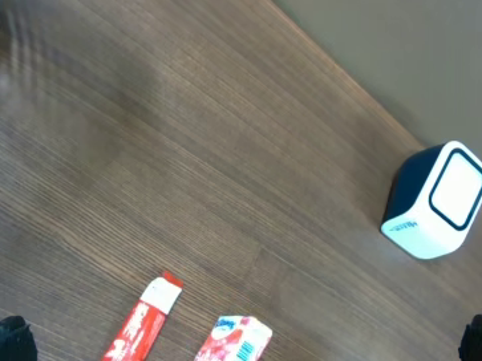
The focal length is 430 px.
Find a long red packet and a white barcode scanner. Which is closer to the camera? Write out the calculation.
Long red packet: pixel (130, 347), depth: about 33.2 cm
White barcode scanner: pixel (440, 187), depth: about 49.1 cm
Compare the depths: 33.2 < 49.1
Answer: long red packet
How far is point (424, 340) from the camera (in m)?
0.517
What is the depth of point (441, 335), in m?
0.535
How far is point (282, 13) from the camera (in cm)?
53.4
